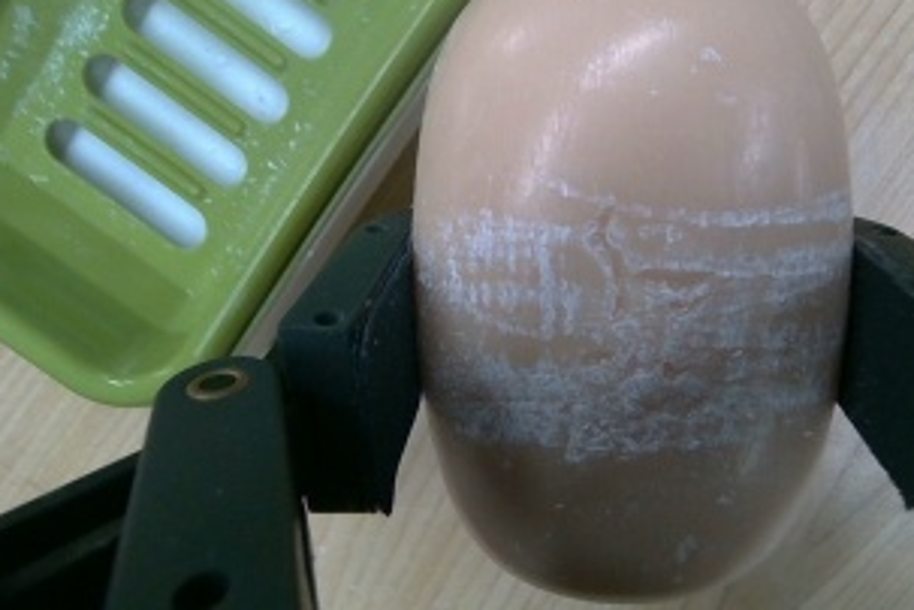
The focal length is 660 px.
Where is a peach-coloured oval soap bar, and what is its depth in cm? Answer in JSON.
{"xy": [631, 212], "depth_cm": 6.3}
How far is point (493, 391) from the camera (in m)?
0.071
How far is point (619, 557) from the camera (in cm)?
7.6
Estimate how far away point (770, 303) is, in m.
0.068
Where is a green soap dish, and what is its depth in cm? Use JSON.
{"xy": [179, 37], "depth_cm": 14.2}
